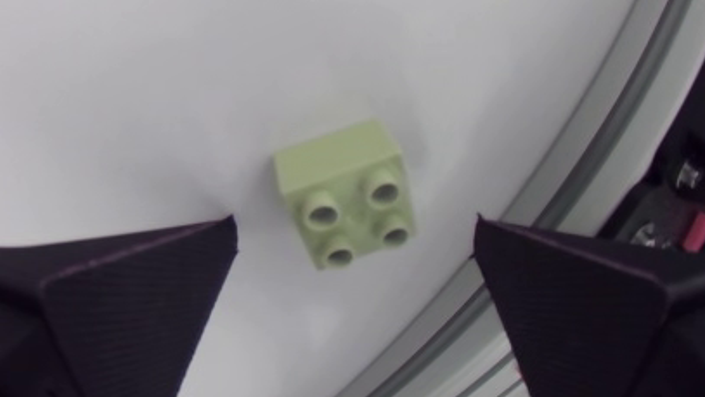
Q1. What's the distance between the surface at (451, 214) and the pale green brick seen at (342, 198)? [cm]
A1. approx 5.9 centimetres

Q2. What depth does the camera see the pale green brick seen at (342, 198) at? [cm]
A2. I'd estimate 9.8 centimetres.

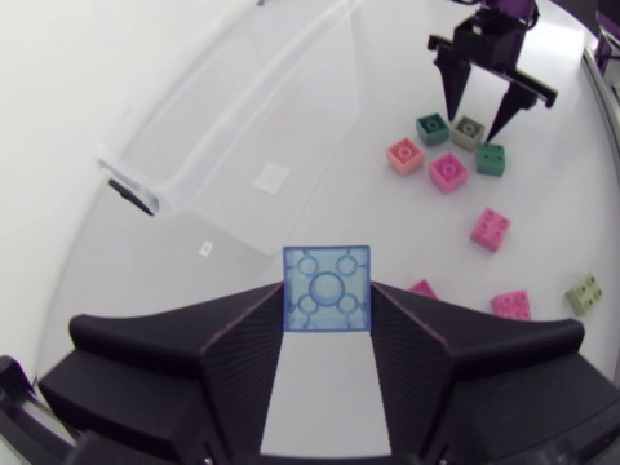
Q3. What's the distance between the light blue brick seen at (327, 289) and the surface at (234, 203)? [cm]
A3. approx 29.6 centimetres

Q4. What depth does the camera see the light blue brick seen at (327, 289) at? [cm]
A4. I'd estimate 10.2 centimetres.

